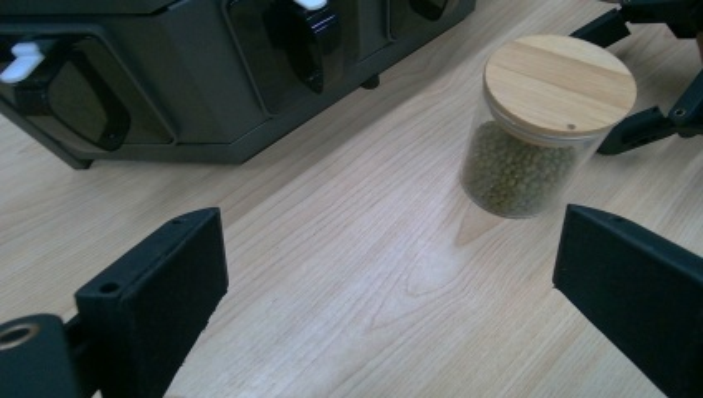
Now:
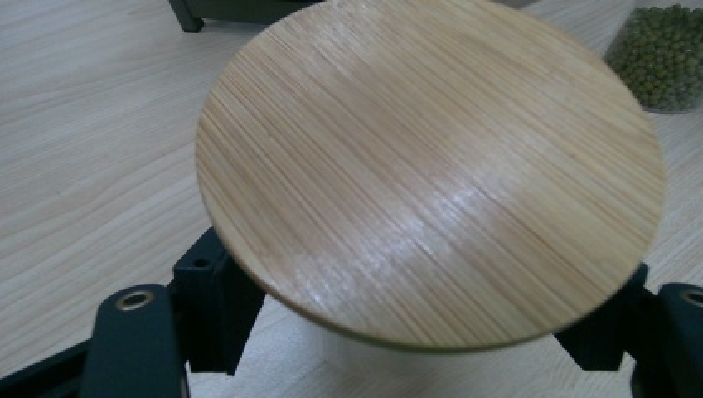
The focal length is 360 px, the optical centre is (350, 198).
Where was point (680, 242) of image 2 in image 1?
[533, 355]
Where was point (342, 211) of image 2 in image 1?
out of view
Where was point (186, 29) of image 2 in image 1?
[75, 167]
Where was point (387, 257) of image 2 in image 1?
out of view
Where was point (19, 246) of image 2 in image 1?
out of view
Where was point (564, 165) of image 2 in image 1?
out of view
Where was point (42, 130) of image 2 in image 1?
out of view
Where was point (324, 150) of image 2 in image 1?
out of view
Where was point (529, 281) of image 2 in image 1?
out of view
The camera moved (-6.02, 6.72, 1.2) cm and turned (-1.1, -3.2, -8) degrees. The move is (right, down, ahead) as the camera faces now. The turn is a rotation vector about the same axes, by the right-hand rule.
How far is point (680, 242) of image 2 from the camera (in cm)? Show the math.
Same point in image 1: (533, 355)
Lens distortion: small
With the camera's turn undone = (533, 355) rotated by (1.1, 3.2, 8) degrees = (533, 377)
Shift in x = 533 − 680 = -147 px
Pixels from centre = 533 − 350 = 183 px
Depth = (focal length × move right − pixels from centre × move ahead) / shift = (360 × (-6.02) − 183 × 1.2) / (-147) = (-2167.2 − 219.6) / (-147) = -2386.8 / (-147) = 16.2 cm
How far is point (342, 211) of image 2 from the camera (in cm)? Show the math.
Same point in image 1: out of view, so can't triangulate
Depth ≈ 5.5 cm
